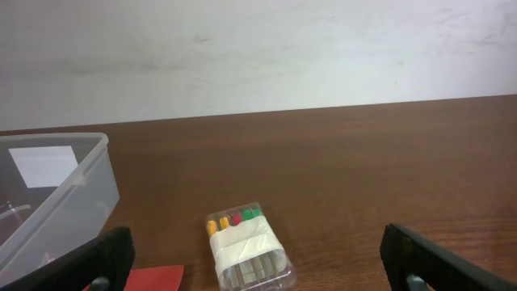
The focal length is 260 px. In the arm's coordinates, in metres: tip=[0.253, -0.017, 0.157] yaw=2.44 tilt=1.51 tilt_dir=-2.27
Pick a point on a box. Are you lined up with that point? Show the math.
Box: pixel (63, 190)
Spot straight below the gripper: below the image
Offset right in the image ≈ -0.185 m
Offset up in the image ≈ 0.123 m
Image right, in the arm's axes = (cos(yaw), sin(yaw)) = (cos(2.44), sin(2.44)) = (-0.764, 0.645)
Image up, in the arm's axes = (-sin(yaw), cos(yaw)) = (-0.645, -0.764)
Move = offset right × image right + offset up × image up = -0.185 × (-0.764, 0.645) + 0.123 × (-0.645, -0.764) = (0.062, -0.213) m
Target = tip + move = (0.253, -0.017) + (0.062, -0.213) = (0.315, -0.230) m
Distance to move = √(0.062² + (-0.213)²) = 0.222 m
Lined up (within 0.02 m)? 0.222 ≥ 0.02, so no
